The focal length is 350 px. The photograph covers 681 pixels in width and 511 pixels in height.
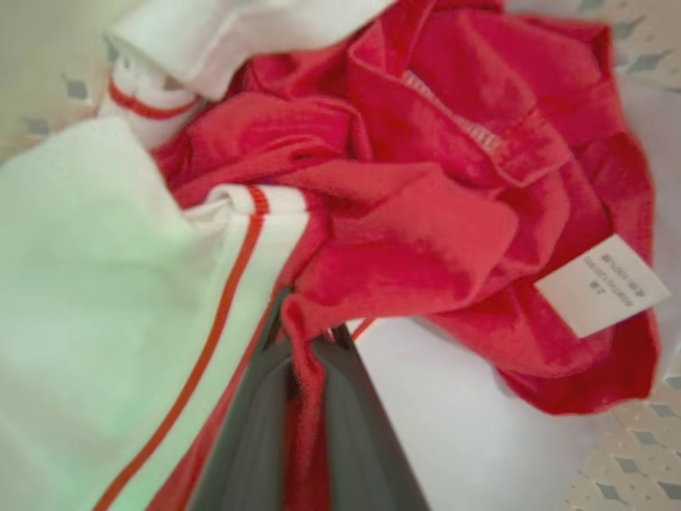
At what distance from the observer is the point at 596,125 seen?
12.3cm

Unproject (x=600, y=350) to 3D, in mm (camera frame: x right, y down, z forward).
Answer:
(94, 35, 134)

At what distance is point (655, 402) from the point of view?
0.462 ft

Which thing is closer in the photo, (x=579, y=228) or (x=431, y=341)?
(x=579, y=228)

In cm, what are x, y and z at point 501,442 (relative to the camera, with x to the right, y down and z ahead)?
(7.2, 8.4, 15.9)

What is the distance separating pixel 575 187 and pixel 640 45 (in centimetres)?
4.3

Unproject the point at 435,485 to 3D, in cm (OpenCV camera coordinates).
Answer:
(4.2, 10.3, 15.5)

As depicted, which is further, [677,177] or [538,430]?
[538,430]

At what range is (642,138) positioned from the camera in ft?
0.42

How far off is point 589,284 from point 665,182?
44 mm

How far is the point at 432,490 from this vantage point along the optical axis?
155 millimetres

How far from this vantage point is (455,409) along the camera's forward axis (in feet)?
0.51

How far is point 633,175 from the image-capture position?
0.427ft

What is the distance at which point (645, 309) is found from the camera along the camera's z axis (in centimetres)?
12.3

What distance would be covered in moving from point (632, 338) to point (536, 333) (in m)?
0.03

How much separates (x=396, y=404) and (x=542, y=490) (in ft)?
0.23

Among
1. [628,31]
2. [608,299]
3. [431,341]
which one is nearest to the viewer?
[628,31]

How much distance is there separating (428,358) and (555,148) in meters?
0.09

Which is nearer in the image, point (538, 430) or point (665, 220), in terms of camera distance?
point (665, 220)

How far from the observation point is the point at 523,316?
13.6cm

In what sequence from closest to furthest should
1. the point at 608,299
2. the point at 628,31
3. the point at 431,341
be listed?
the point at 628,31 → the point at 608,299 → the point at 431,341

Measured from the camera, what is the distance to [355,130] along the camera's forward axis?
11.2 cm

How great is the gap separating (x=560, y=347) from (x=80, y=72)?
0.17m
